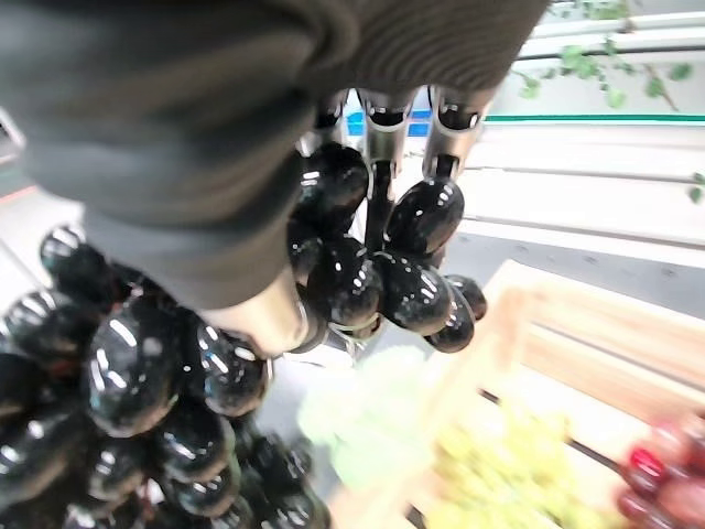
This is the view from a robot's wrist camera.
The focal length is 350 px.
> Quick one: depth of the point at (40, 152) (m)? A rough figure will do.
0.05
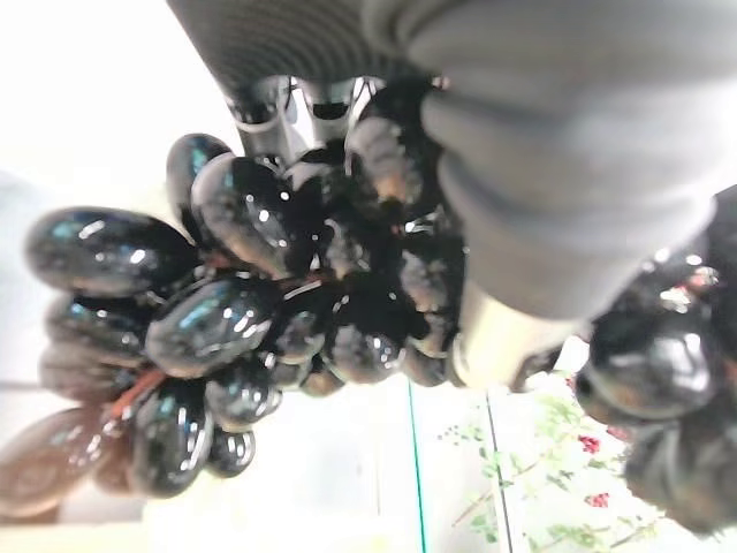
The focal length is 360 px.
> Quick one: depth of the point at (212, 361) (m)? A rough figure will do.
0.08
